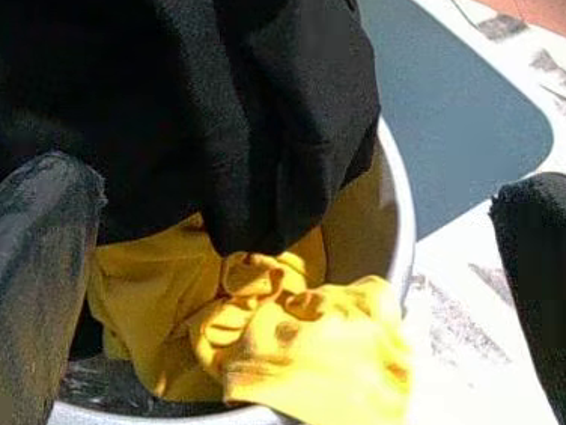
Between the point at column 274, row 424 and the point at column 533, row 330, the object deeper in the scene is the point at column 274, row 424.
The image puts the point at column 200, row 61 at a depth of 21.5 cm.
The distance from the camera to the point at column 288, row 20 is 23.3 cm.
